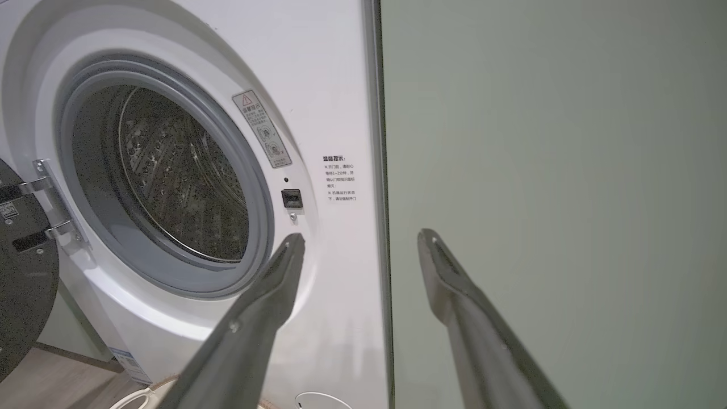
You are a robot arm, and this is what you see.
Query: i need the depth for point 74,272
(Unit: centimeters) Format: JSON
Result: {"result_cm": 45.0}
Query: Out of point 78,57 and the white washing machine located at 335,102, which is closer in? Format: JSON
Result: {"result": "white washing machine located at 335,102"}
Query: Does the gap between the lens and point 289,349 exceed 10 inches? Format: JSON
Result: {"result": true}
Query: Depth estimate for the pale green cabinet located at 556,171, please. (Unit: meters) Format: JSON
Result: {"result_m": 0.222}
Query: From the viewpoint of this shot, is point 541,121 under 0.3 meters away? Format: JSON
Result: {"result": true}
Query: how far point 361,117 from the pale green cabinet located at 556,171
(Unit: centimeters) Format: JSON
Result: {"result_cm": 16.6}
